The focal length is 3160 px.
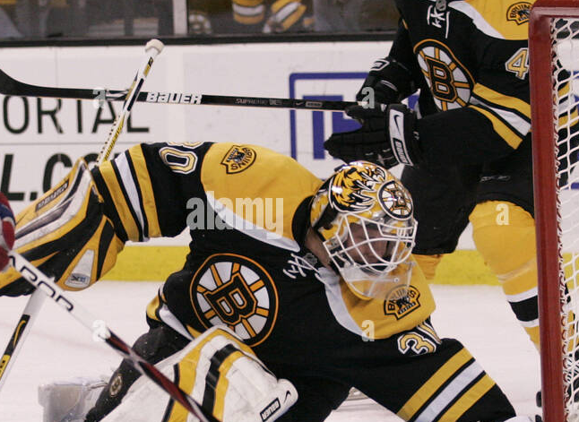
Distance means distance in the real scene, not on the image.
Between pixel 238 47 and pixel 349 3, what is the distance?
50 centimetres

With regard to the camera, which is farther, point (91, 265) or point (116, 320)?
point (116, 320)

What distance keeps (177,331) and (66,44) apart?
5.56 m

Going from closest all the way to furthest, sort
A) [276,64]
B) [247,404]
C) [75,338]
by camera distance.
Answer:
[247,404] < [75,338] < [276,64]

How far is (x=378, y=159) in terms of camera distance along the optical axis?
7.03 meters

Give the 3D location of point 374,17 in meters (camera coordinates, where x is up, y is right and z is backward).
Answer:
(0.68, 0.30, -11.14)

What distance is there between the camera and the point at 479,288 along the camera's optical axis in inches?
416

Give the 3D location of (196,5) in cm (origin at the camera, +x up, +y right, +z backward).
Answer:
(74, -33, -1139)

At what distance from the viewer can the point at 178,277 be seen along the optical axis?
5.76 m

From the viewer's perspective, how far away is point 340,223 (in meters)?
5.30

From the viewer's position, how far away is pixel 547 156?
6.17 metres

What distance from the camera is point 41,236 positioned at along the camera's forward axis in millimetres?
5513

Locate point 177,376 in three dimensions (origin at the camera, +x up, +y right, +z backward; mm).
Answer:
(-278, -187, -5283)

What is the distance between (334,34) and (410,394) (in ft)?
17.5

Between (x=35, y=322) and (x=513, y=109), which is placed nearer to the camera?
(x=513, y=109)

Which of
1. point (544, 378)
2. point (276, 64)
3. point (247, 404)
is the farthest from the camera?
point (276, 64)

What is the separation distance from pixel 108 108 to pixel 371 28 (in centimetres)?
97

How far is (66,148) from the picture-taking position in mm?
11039

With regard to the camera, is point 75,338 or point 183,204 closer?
point 183,204

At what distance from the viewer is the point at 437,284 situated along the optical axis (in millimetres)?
10766

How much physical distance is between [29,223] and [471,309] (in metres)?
4.38

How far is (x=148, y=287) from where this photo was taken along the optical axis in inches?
425

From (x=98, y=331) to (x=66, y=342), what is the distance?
3.92 meters
